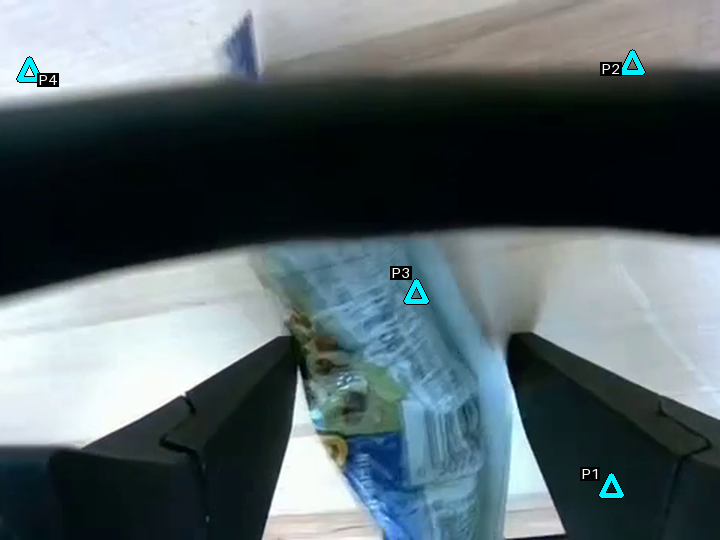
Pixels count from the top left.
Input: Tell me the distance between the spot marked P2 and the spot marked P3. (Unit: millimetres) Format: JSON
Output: {"estimate_mm": 54}
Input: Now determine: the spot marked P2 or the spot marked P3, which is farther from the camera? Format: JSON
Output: {"estimate": "spot marked P3"}
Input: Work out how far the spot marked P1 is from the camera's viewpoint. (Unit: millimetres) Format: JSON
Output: {"estimate_mm": 71}
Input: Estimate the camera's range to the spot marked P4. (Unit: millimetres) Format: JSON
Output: {"estimate_mm": 86}
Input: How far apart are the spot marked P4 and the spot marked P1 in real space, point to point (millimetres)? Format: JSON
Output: {"estimate_mm": 118}
